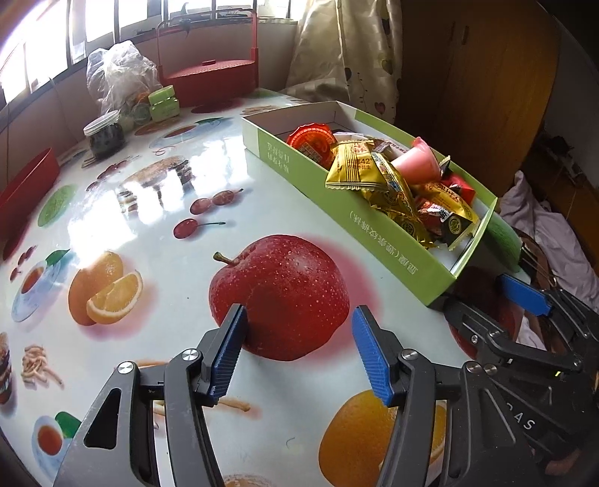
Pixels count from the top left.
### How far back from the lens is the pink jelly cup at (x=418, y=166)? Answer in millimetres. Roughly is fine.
182

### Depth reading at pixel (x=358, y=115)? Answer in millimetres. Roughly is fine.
256

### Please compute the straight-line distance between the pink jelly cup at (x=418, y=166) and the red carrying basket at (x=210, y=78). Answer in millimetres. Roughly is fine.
410

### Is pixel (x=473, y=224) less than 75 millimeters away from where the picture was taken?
no

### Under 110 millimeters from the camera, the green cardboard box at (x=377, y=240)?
no

